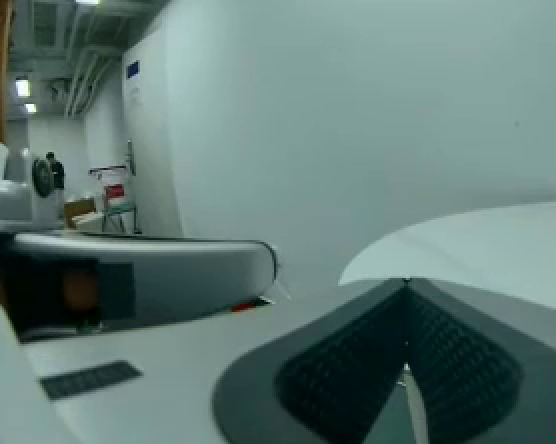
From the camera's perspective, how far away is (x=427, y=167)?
842 millimetres

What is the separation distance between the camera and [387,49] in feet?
2.710

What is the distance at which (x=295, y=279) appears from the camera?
5.243 feet

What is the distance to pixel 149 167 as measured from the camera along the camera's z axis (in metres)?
3.059

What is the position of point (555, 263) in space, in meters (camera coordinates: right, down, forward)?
(0.412, 0.096, 0.350)

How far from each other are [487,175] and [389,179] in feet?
1.128

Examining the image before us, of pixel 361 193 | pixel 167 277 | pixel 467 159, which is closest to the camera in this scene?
pixel 167 277

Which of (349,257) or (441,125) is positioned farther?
(349,257)

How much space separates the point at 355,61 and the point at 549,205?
0.793 metres

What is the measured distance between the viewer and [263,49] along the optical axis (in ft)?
4.385

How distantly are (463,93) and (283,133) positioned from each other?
0.838 m

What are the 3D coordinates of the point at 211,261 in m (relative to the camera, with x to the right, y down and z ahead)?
(-0.025, 0.015, 0.124)

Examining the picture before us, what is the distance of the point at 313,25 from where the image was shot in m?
1.053

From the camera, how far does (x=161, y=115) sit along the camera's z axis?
102.21 inches

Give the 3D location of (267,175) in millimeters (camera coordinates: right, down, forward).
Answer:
(-58, -224, 1535)

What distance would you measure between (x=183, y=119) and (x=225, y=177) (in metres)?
0.700

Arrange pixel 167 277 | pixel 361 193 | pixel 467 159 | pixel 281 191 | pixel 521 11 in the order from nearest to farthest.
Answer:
pixel 167 277 → pixel 521 11 → pixel 467 159 → pixel 361 193 → pixel 281 191

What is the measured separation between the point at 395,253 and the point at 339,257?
28.43 inches

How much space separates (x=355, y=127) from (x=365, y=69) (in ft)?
0.695

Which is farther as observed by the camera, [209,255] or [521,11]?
[521,11]

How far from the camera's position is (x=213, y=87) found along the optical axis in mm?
1796

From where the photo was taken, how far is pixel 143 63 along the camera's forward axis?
9.139 ft

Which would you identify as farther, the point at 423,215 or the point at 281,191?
the point at 281,191
